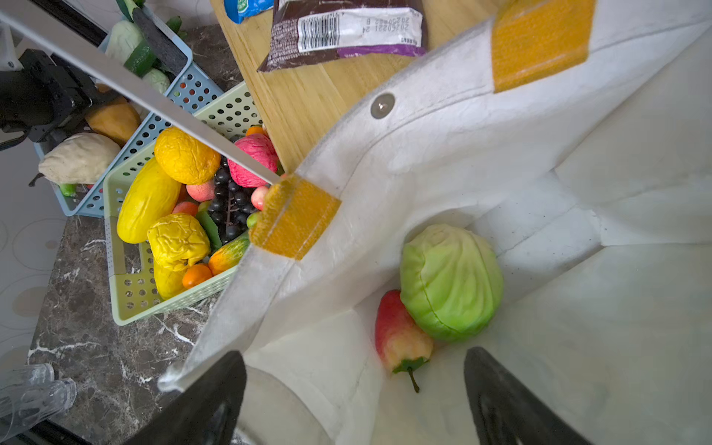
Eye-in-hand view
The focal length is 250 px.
(1) I'm about to grab the cabbage at (451, 274). How wide is it?
Solution: 3.4 in
(2) From where this photo was taken, how far away is the cabbage at (451, 274)?
Solution: 8.0 in
